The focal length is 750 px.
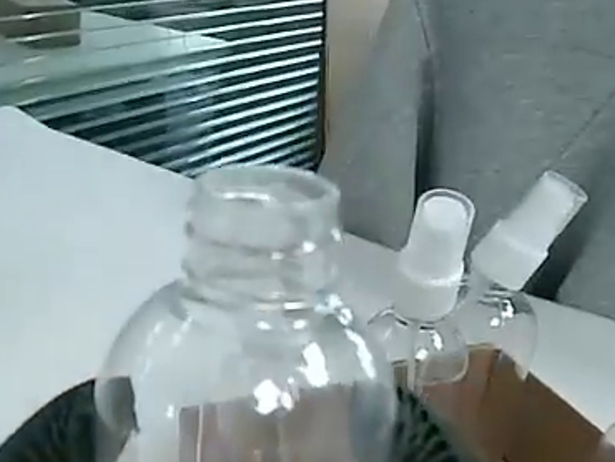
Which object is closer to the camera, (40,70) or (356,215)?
(356,215)

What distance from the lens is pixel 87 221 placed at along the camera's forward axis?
601 mm

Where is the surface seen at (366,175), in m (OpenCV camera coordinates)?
(0.042, -0.040, 0.552)

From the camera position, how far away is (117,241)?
572mm

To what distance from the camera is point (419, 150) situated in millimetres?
539

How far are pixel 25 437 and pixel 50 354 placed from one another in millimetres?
341

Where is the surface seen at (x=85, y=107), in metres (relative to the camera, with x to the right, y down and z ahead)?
(-0.296, -0.165, 0.998)

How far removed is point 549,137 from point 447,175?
0.241 feet

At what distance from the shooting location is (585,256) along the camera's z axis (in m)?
0.496

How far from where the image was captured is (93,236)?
1.898ft

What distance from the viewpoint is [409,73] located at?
0.506 m

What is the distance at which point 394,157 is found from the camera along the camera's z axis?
538mm

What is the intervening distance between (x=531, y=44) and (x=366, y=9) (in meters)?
0.669

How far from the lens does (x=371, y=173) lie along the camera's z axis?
1.805ft

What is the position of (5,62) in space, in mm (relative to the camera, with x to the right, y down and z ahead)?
(-360, -201, 890)

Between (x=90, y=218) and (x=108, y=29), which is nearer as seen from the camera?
(x=90, y=218)

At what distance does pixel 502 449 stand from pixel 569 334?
165 millimetres

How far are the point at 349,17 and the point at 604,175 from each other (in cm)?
70.2

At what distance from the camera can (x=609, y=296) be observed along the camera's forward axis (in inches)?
19.49

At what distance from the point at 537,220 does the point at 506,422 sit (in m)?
0.113

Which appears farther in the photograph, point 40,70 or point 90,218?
point 40,70
